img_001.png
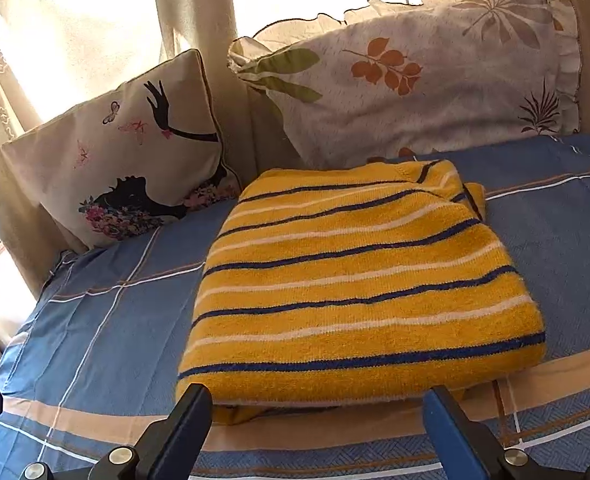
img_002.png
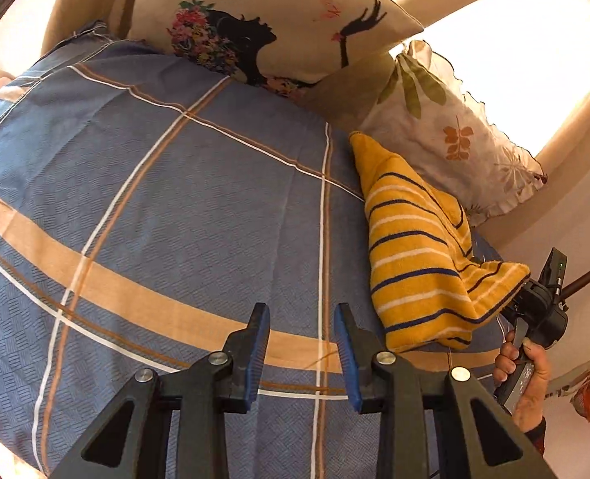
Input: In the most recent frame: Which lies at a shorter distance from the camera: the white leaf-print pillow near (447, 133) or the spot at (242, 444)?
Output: the spot at (242, 444)
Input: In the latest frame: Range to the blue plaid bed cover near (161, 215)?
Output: 17.6 centimeters
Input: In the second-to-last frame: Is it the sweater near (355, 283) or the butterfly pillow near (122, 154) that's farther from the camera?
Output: the butterfly pillow
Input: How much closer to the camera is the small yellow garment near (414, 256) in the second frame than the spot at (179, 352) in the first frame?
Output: 5.3 centimeters
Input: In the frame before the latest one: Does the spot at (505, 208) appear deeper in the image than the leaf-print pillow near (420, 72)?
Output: nope
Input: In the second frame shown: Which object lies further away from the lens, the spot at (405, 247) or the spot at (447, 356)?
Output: the spot at (447, 356)
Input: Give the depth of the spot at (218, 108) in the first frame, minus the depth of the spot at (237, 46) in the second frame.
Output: 21.2 centimeters
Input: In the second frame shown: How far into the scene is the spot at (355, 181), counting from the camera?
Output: 33.6 centimeters
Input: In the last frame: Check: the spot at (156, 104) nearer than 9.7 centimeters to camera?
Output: nope
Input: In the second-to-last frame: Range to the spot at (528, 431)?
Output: 11.7 centimeters
